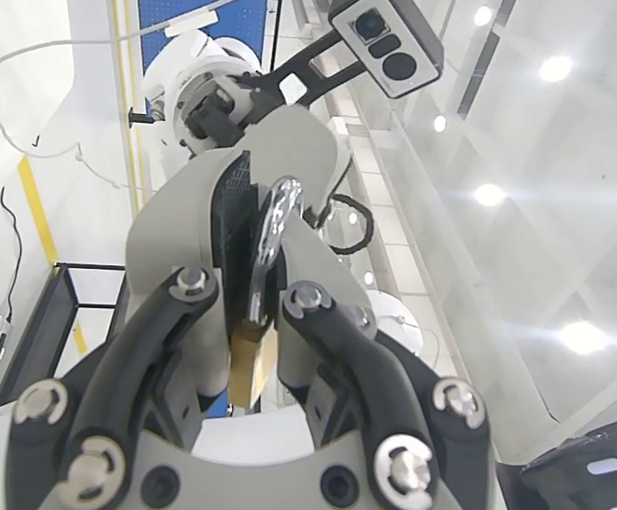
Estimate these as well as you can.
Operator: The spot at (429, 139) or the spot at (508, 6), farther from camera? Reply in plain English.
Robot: The spot at (429, 139) is deeper.
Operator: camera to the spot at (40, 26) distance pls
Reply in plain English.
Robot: 44 centimeters or so.
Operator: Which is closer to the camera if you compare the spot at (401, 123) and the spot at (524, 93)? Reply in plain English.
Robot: Closer: the spot at (524, 93)
